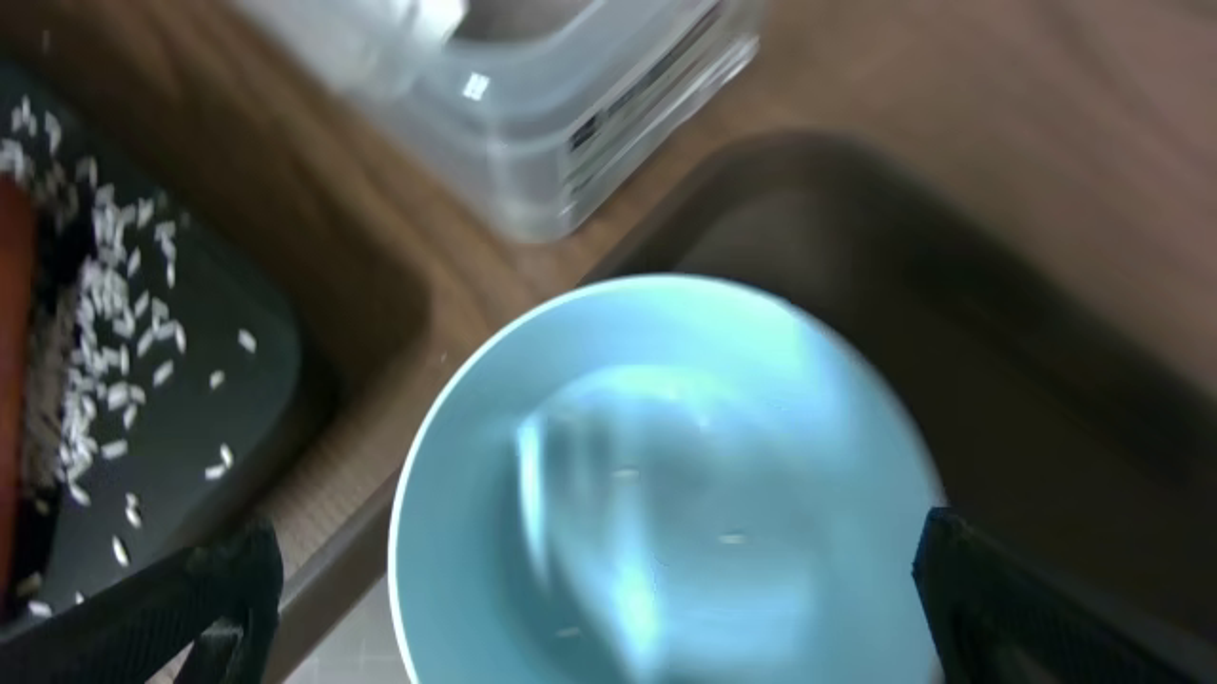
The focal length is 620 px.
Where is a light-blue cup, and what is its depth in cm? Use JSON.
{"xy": [670, 494], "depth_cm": 17.7}
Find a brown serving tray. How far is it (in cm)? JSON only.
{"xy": [1067, 430], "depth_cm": 18.9}
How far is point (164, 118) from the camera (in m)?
0.211
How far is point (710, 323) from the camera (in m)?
0.155
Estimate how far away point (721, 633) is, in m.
0.167
